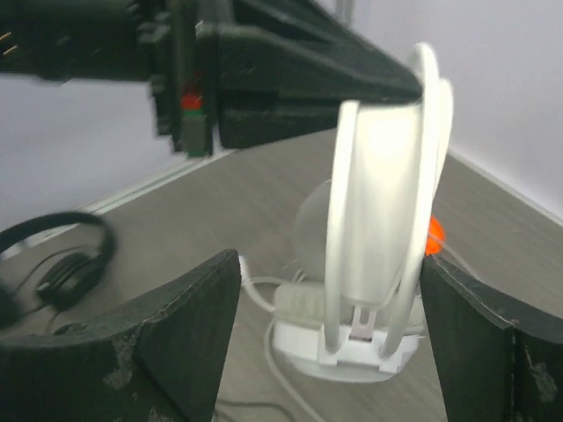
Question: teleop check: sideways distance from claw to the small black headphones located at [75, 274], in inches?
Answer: 11.3 left

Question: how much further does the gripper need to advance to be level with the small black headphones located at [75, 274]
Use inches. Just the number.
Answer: 5.4

